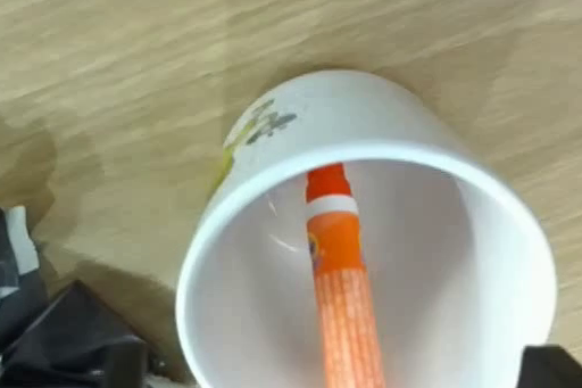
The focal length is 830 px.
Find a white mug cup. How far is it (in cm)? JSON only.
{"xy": [367, 114], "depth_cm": 20.9}
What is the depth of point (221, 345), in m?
0.226
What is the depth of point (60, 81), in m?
0.270
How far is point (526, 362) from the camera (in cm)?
15.7
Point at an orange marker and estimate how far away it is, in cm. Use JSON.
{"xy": [352, 369], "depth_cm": 22.6}
